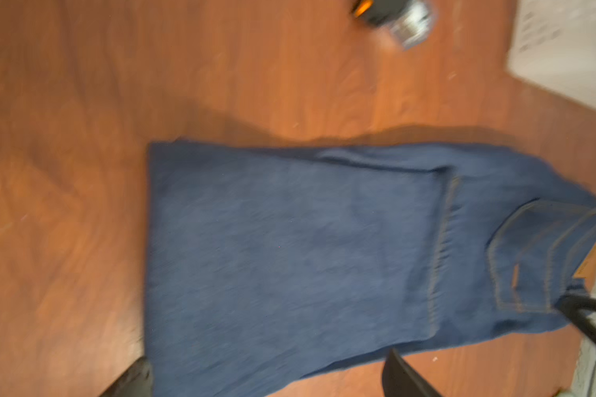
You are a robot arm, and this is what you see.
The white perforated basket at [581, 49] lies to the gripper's right.
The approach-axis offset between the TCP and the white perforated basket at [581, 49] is 23.0 cm.
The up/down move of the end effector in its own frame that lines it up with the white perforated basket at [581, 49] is 10.6 cm up.
